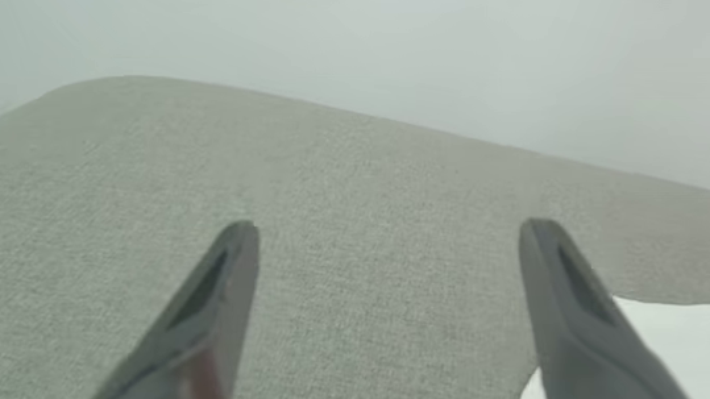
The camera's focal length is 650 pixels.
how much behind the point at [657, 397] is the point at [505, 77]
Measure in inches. 22.4 in
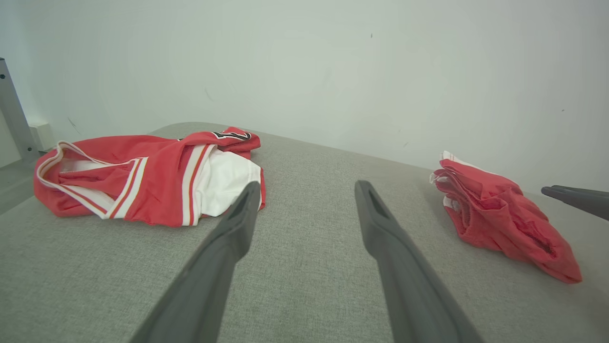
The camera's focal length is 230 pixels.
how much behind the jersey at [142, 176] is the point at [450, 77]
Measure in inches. 13.1 in
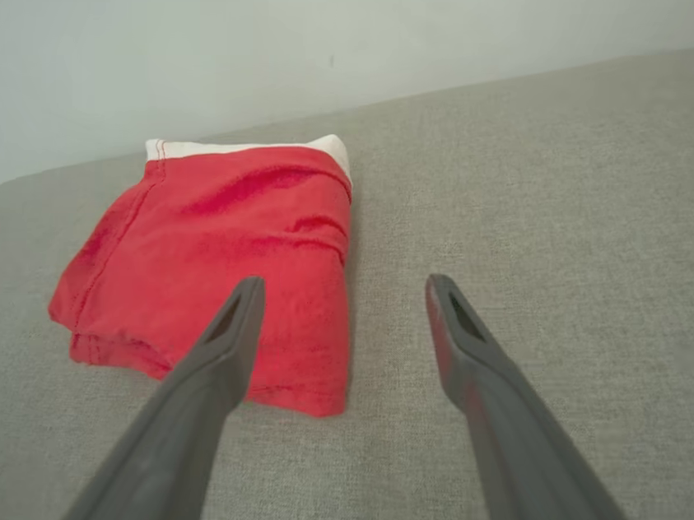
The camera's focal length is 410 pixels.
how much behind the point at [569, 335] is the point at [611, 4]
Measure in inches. 9.5 in
